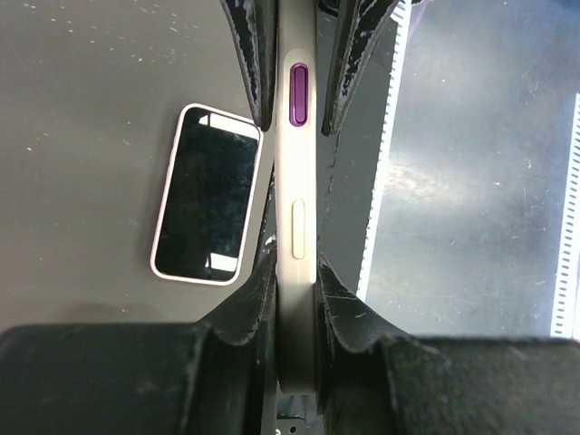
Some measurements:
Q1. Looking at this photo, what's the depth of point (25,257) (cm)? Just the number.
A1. 25.9

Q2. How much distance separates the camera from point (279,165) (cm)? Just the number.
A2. 10.4

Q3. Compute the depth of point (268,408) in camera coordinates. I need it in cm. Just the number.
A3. 8.2

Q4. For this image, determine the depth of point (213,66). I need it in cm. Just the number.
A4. 32.0

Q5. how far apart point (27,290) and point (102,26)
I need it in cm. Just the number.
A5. 21.4

